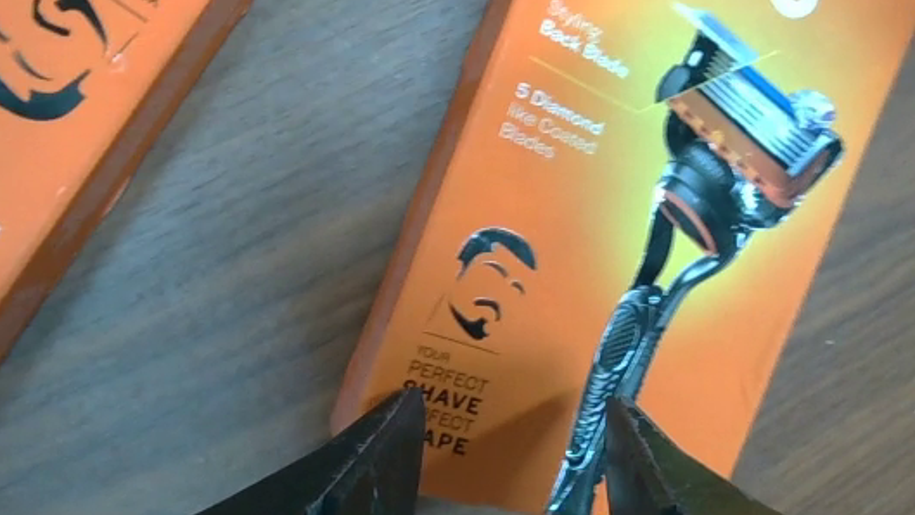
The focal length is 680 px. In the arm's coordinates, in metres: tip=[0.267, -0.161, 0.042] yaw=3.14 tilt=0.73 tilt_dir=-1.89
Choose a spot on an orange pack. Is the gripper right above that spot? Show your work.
Orange pack: at (682, 64)
Spot straight below the gripper: (502, 393)
Error right in the picture ≈ 0.044 m
Error up in the picture ≈ 0.077 m
Picture right, in the arm's axes = (cos(yaw), sin(yaw)) = (cos(3.14), sin(3.14)) = (-1.000, 0.002)
Picture up, in the arm's axes = (-sin(yaw), cos(yaw)) = (-0.002, -1.000)
Move = error right · picture right + error up · picture up = 0.044 · (-1.000, 0.002) + 0.077 · (-0.002, -1.000) = (-0.044, -0.077) m
Goal = tip + move = (0.267, -0.161) + (-0.044, -0.077) = (0.223, -0.238) m
Distance to move = √((-0.044)² + (-0.077)²) = 0.089 m
Lined up (within 0.02 m)? 0.089 ≥ 0.02, so no
